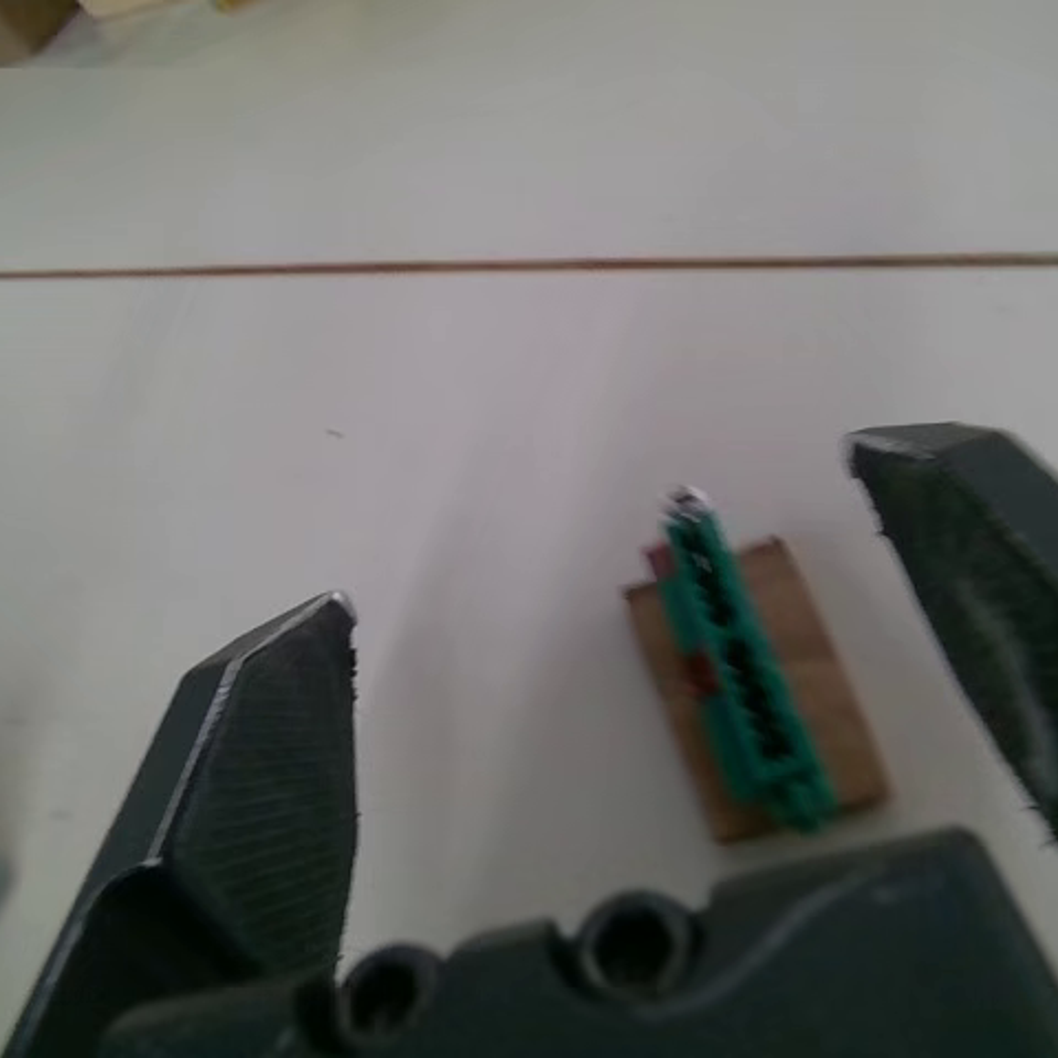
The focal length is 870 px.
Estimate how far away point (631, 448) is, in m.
0.15
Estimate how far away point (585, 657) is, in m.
0.13
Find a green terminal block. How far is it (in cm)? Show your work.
Pixel: (763, 748)
Endpoints: (666, 518), (796, 826)
Size in the image = √((796 − 666)² + (826 − 518)²) = 334 px
Actual size ≈ 4.4 cm
Depth = focal length × actual size ÷ size in the image = 870 × 4.4 ÷ 334 = 11.5 cm
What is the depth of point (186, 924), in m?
0.07
